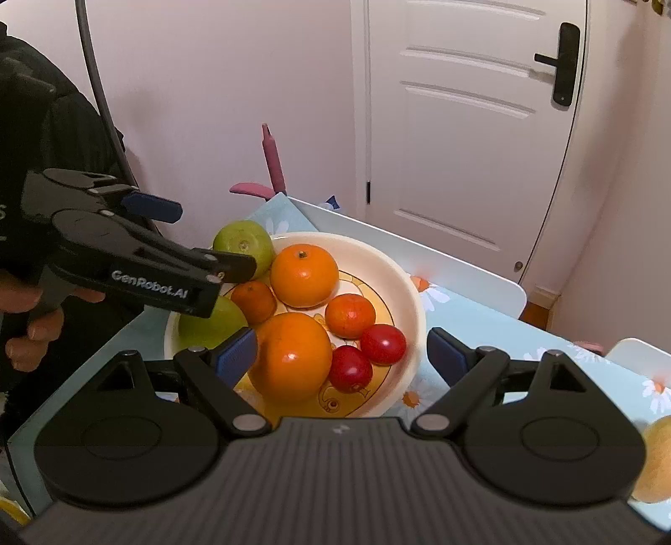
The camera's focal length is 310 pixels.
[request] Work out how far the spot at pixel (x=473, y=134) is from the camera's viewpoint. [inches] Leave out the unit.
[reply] 37.9
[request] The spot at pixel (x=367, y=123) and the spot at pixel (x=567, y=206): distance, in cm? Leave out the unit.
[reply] 83.9
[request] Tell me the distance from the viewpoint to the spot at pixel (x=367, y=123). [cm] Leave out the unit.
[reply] 118.6
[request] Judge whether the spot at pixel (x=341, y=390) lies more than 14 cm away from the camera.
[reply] yes
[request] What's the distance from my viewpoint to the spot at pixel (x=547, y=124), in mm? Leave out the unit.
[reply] 771
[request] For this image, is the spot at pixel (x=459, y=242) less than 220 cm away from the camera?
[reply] yes
